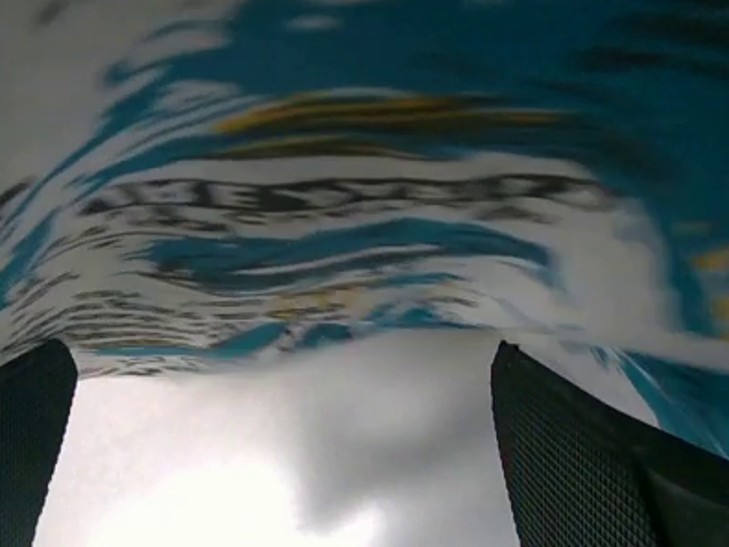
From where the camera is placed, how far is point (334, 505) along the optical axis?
27.1cm

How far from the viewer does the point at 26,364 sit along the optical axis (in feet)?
0.414

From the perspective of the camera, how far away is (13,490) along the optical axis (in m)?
0.117

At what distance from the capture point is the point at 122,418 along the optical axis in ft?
0.948

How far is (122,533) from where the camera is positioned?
0.278 metres

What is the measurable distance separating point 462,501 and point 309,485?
0.187 ft

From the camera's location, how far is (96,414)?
0.291 meters

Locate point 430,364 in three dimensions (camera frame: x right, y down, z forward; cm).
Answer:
(2.5, 3.5, 27.9)

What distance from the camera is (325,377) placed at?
0.929 feet

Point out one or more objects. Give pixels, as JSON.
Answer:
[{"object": "printed fabric", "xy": [325, 106]}]

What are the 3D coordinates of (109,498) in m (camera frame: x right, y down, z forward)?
(-0.102, 0.090, 0.281)

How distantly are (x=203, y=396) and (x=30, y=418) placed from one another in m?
0.164

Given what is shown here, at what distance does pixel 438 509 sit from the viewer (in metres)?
0.266
